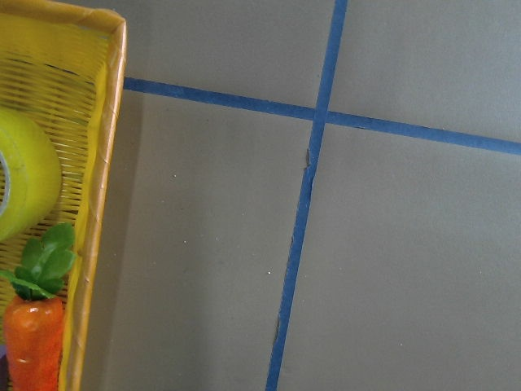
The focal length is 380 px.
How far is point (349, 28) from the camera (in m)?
0.307
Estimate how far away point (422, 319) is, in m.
0.336
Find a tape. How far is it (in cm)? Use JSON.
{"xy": [31, 167], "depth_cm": 27.1}
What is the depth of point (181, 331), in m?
0.333
